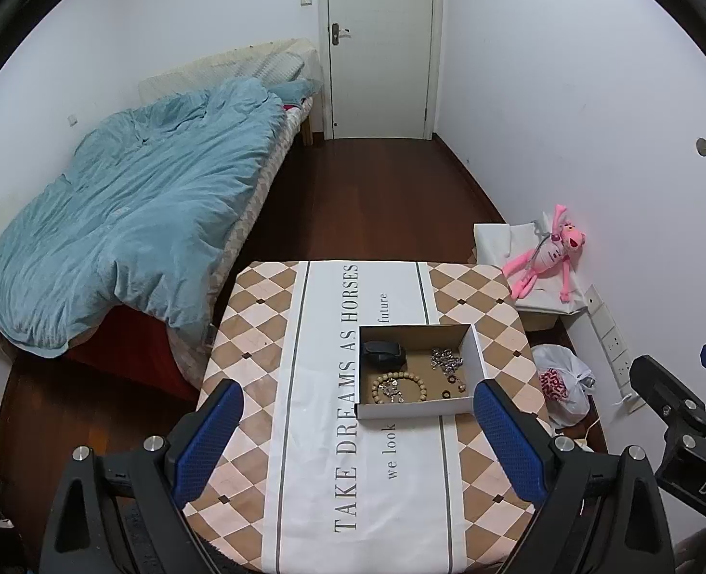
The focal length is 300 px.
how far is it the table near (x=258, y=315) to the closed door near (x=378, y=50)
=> Measured in 3D, the distance from the table near (x=258, y=315) to the closed door near (x=378, y=50) is 228.2 centimetres.
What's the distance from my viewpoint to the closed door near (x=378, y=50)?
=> The depth of the closed door near (x=378, y=50) is 175.2 centimetres.
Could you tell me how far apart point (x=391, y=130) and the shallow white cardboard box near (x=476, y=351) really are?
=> A straight line from point (x=391, y=130) to the shallow white cardboard box near (x=476, y=351) would be 240.0 centimetres long.
